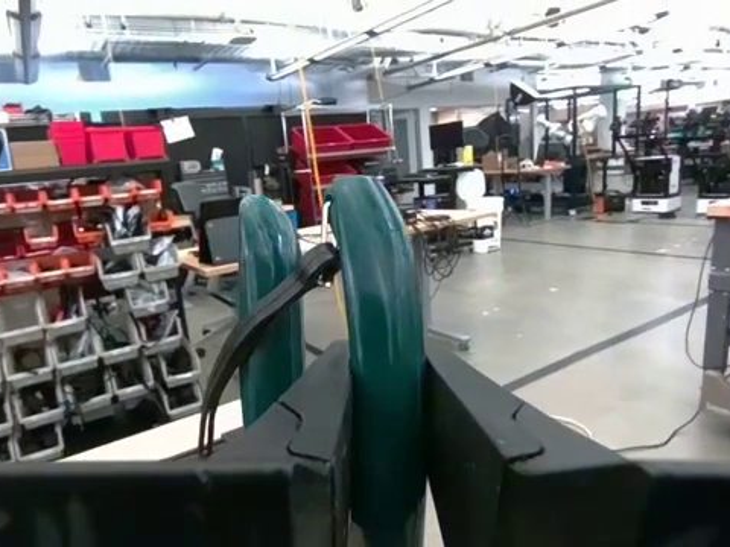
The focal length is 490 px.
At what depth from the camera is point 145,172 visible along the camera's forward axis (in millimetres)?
1900

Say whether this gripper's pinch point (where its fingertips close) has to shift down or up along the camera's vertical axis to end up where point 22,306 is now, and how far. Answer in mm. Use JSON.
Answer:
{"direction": "down", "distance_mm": 101}

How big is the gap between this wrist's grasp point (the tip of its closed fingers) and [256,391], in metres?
0.03

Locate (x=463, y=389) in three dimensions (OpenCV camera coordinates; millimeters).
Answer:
(16, 19, 79)

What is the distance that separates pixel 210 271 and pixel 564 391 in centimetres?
170.3

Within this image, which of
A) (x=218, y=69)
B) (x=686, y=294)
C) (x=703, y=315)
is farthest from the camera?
(x=218, y=69)

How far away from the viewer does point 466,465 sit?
0.236 feet

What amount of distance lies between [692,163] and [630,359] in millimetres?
4222

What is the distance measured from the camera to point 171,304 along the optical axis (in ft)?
6.49

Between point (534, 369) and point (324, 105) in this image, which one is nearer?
point (534, 369)

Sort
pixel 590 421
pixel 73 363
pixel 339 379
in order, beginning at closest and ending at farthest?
pixel 339 379 → pixel 73 363 → pixel 590 421

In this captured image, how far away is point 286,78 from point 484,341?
3788 mm

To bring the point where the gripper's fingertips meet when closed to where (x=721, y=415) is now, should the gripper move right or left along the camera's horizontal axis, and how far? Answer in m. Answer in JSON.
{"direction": "right", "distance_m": 1.438}

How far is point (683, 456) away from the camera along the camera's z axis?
6.016 ft

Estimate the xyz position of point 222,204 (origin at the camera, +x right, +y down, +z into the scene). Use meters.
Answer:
(-0.599, -0.290, 2.022)

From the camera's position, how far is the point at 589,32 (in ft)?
17.85

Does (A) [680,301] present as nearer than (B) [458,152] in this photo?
Yes

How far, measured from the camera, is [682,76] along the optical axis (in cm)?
567.8

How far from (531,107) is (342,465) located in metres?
6.15

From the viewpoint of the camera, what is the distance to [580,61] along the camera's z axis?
5.66 m

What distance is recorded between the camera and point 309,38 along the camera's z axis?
5.19 metres

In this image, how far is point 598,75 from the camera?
575.9cm

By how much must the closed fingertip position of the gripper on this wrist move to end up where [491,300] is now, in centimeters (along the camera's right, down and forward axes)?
(93.6, 18.0, 361.4)

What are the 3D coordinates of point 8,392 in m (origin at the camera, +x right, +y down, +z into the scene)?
(-1.294, 0.433, 1.676)

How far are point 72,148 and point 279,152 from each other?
307.4 cm

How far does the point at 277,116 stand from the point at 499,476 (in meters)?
5.07
